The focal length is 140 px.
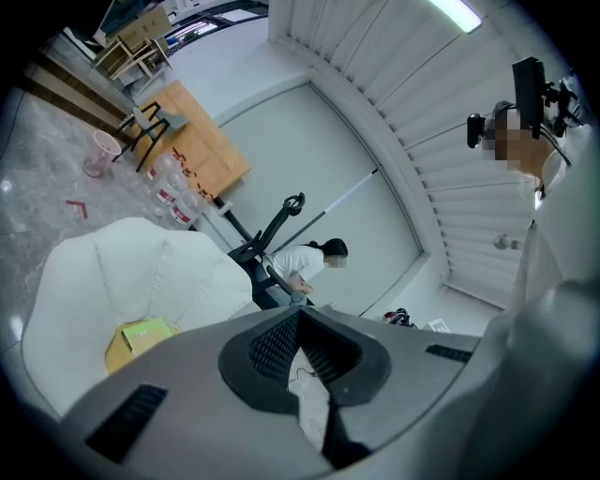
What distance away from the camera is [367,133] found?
1488 mm

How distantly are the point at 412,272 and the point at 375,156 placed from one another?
1.848m

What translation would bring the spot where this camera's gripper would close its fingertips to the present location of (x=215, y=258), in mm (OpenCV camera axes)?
(-318, 16, 363)

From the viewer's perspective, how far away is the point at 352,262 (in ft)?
5.833

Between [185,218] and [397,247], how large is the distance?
8.511 ft

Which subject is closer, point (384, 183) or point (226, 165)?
point (226, 165)

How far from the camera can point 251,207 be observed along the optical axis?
1.498 m

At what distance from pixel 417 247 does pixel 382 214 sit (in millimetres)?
997

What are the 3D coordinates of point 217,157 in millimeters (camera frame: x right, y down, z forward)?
(-795, -798, 1138)

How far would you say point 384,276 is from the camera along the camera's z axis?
191.3 centimetres

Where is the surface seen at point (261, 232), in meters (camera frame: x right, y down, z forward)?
(-0.278, -0.054, 1.003)

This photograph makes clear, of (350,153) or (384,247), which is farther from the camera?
(384,247)

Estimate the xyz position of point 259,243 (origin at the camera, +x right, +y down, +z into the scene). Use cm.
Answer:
(-28.1, 2.7, 96.4)

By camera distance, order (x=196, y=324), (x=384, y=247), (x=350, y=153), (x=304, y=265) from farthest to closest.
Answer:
(x=384, y=247)
(x=350, y=153)
(x=304, y=265)
(x=196, y=324)

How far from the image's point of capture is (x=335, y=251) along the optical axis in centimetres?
113.2

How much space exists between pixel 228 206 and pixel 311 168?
102.8cm

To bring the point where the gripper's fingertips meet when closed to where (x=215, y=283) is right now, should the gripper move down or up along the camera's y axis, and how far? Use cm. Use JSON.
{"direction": "down", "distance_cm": 10.8}

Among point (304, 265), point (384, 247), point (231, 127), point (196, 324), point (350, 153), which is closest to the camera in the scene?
point (196, 324)

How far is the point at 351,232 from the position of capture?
172.5 cm

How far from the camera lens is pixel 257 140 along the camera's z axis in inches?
55.63

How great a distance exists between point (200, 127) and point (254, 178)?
0.817 meters

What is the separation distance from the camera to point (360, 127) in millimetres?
1485

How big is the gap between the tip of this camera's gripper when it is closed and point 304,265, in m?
0.984

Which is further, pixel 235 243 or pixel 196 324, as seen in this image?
pixel 235 243

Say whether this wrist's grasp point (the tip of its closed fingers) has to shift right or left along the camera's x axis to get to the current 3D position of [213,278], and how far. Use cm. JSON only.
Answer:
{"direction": "left", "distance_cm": 32.2}

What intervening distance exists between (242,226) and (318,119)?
5.420 ft

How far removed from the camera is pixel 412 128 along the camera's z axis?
3.735ft
